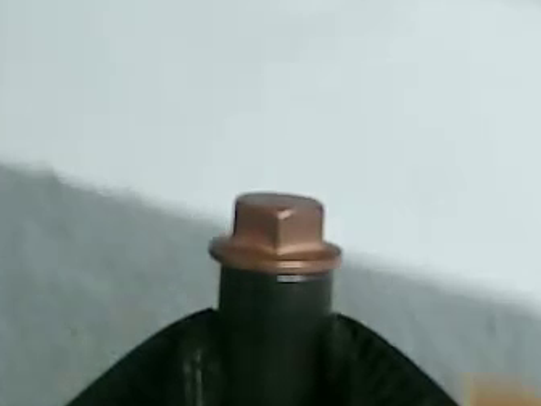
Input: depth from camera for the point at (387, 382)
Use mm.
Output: 111 mm
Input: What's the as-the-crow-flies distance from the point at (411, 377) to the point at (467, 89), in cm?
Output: 34.6 cm
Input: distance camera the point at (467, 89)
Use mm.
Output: 430 mm
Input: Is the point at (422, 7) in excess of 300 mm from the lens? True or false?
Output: true
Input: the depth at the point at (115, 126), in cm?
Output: 48.7 cm
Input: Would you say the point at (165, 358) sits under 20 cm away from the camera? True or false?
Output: true
